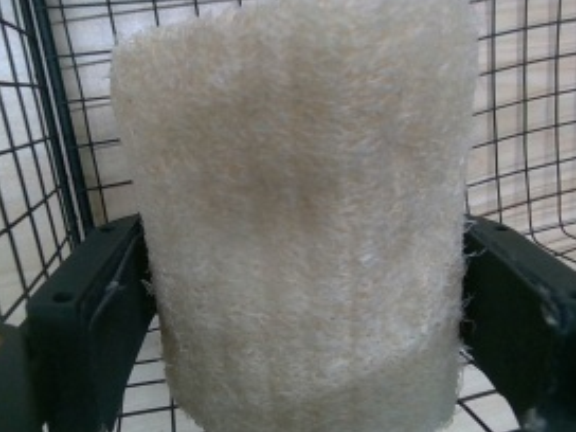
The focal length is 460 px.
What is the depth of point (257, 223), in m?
0.067
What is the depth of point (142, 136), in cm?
6.9
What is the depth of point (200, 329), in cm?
7.6
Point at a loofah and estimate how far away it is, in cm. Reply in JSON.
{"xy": [293, 100], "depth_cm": 5.9}
